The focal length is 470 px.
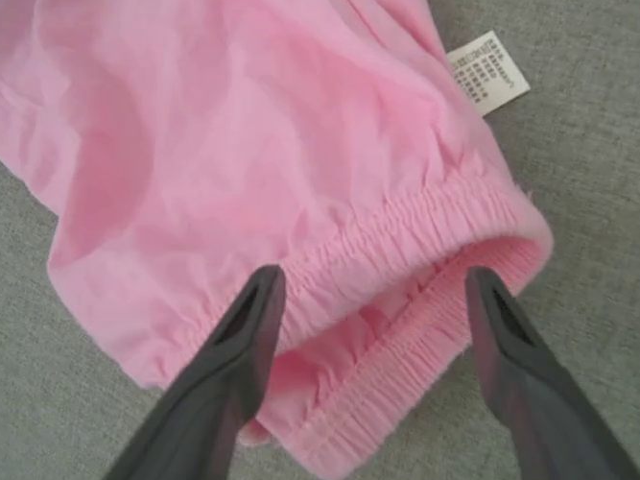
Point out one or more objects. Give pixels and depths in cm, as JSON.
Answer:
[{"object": "pink garment", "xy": [225, 116], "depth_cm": 17.3}, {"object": "small white label", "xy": [489, 73], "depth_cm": 15.2}]

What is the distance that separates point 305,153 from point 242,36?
0.206 feet

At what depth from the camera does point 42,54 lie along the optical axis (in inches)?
8.06

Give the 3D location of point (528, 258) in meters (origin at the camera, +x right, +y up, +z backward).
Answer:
(0.055, -0.005, -0.121)

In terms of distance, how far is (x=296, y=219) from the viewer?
14.3 centimetres

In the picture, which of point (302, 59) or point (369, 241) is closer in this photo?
point (369, 241)

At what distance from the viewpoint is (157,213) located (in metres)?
0.175

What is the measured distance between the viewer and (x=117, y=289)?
160mm

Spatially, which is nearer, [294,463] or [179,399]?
[179,399]

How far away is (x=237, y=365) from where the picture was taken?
8.2 centimetres

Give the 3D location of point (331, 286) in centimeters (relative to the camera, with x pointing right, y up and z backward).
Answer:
(0.3, -1.2, -12.1)

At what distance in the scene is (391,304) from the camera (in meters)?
0.135

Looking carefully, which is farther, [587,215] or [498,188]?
[587,215]

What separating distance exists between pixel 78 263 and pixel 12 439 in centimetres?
11.8

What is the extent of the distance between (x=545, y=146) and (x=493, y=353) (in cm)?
9.0

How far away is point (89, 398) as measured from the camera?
8.20 inches

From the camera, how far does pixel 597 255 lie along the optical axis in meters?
0.136

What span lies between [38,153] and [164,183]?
0.064 metres
